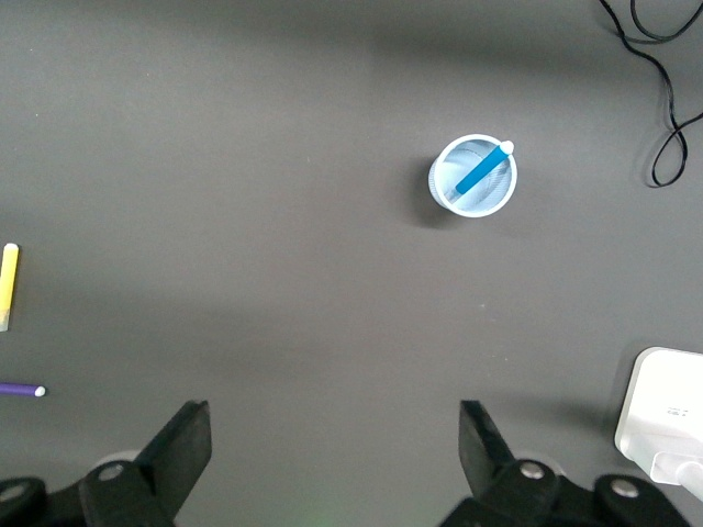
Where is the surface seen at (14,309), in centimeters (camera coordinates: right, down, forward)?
(-49.5, 6.4, 61.3)

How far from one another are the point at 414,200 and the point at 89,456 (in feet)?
2.040

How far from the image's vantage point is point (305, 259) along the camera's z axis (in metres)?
0.584

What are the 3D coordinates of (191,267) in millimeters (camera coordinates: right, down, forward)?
(-227, 3, 593)

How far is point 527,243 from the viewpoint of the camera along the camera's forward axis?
0.569m

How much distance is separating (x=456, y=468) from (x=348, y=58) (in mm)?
592

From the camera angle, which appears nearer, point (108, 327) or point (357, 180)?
point (357, 180)

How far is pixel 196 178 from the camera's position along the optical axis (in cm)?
57.3

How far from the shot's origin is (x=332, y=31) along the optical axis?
0.539 meters

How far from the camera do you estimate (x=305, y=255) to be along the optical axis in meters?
0.583

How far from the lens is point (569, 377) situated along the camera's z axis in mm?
595

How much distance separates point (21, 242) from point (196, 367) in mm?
304

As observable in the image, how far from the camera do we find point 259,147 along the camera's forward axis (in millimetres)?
564

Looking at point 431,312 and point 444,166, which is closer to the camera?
point 444,166

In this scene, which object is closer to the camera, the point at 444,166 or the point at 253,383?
the point at 444,166

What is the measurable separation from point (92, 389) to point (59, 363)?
6.1cm

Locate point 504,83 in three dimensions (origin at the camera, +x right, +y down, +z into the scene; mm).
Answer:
(192, -232, 539)

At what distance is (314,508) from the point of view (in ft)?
2.109

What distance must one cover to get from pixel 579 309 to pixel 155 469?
23.21 inches

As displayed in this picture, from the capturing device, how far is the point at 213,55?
0.548m

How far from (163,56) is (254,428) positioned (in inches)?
20.89
